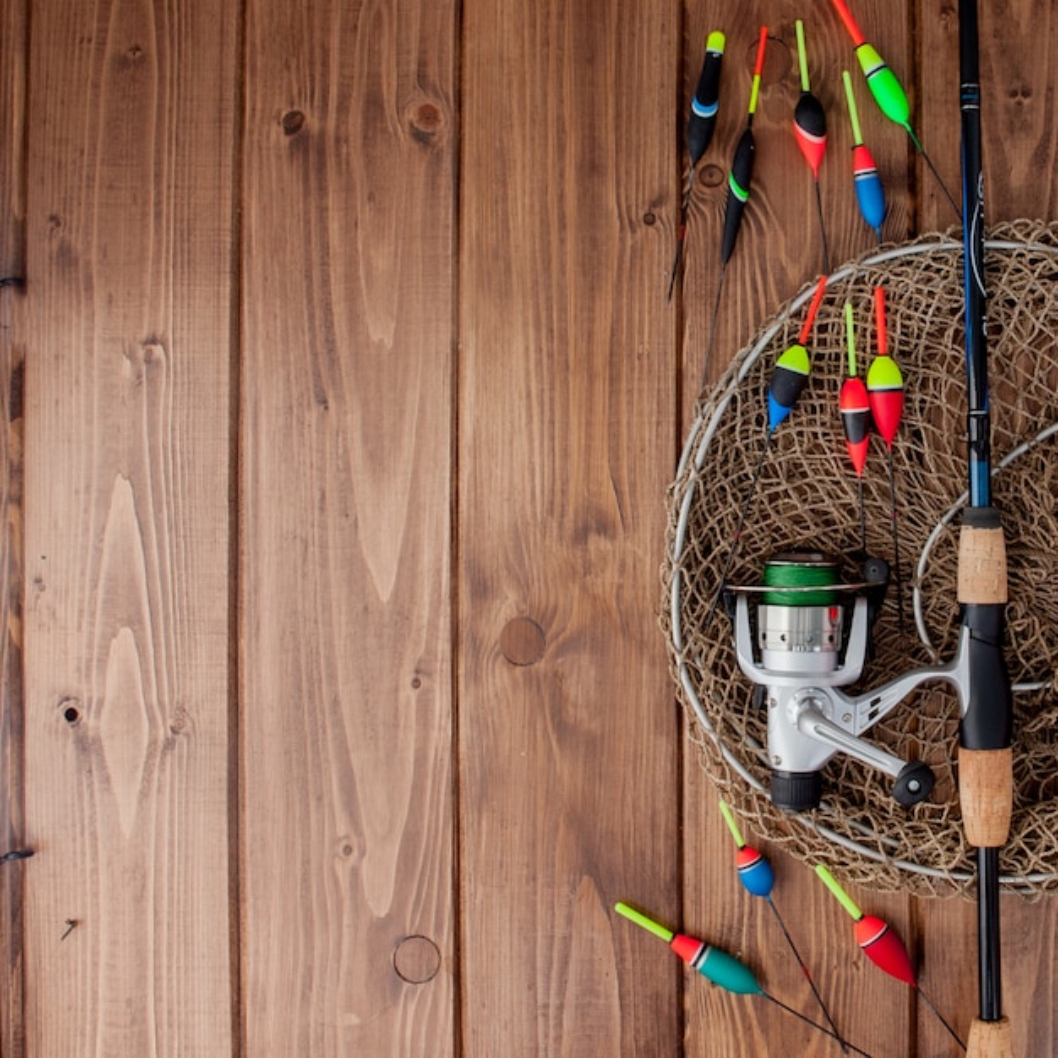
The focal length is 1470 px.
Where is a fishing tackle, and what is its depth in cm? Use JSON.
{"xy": [776, 414], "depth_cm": 75.4}
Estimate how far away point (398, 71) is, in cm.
80.7
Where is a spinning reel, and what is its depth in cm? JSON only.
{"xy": [818, 665], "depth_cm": 72.6}
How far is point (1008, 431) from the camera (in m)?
0.757
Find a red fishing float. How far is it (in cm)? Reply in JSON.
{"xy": [888, 418], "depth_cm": 74.3}
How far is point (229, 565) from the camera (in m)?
0.811
